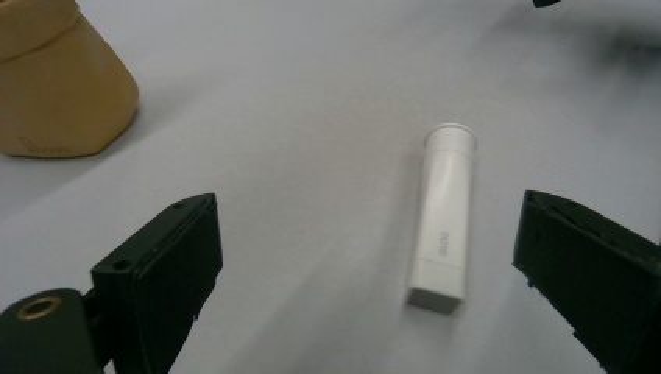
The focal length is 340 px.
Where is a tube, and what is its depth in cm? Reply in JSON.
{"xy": [443, 226], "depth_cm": 13.3}
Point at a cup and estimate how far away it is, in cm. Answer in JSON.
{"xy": [55, 86], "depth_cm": 16.1}
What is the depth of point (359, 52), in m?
0.26
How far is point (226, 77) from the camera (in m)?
0.24
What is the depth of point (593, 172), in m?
0.18
